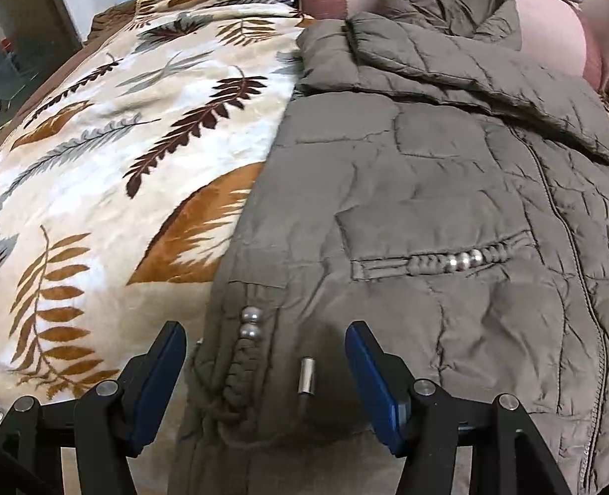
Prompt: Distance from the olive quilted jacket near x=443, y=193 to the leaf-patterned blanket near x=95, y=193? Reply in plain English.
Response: Somewhere around 29.6 centimetres.

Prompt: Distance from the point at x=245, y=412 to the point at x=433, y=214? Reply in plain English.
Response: Somewhere around 16.0 centimetres.

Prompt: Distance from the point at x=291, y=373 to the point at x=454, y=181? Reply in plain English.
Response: Somewhere around 17.3 centimetres.

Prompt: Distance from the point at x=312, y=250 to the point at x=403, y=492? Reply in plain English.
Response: Somewhere around 14.1 centimetres.

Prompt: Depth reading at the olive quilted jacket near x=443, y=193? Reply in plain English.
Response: 19.8 centimetres or so.

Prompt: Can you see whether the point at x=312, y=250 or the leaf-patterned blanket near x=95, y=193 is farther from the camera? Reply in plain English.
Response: That's the leaf-patterned blanket near x=95, y=193.

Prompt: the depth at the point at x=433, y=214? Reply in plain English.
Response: It's roughly 18.7 centimetres from the lens.

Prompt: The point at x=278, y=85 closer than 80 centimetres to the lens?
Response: yes

